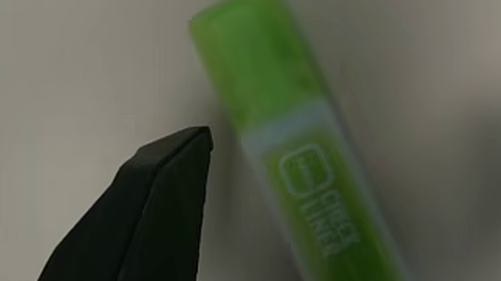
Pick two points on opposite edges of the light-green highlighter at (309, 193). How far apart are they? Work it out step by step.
Physical size ≈ 2.4 cm
Endpoints: (276, 209), (360, 170)
Size in the image = √((360 - 276)² + (209 - 170)²) = 93 px
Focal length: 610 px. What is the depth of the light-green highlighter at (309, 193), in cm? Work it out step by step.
Depth = focal length · physical size / size in the image = 610 · 2.4 / 93 = 15.7 cm
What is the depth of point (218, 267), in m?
0.166
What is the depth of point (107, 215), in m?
0.088
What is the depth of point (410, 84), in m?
0.165
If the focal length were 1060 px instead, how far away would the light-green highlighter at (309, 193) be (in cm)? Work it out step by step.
Depth = focal length · physical size / size in the image = 1060 · 2.4 / 93 = 27.4 cm
